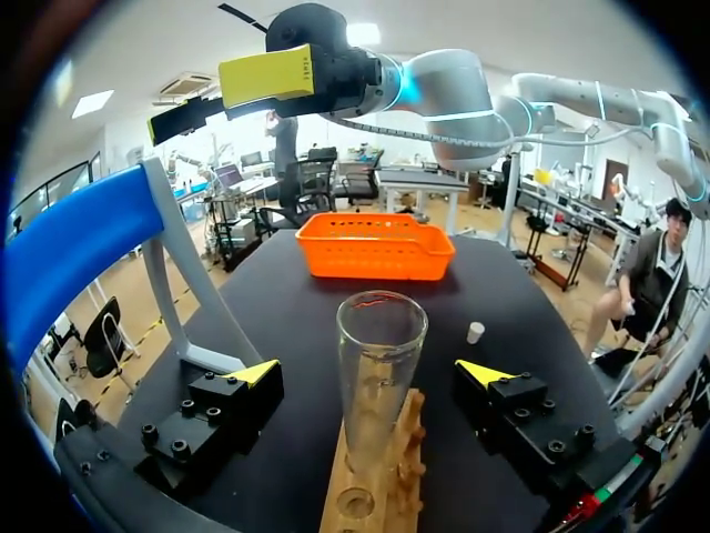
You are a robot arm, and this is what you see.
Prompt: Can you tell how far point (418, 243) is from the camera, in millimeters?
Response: 390 mm

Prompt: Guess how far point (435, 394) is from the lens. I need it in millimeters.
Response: 245 mm

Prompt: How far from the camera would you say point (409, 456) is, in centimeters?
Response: 16.1 cm

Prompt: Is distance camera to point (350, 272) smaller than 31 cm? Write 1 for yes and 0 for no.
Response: 0

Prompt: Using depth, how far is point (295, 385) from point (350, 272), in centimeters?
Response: 24.2 cm

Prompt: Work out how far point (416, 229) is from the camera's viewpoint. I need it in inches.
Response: 20.8 in

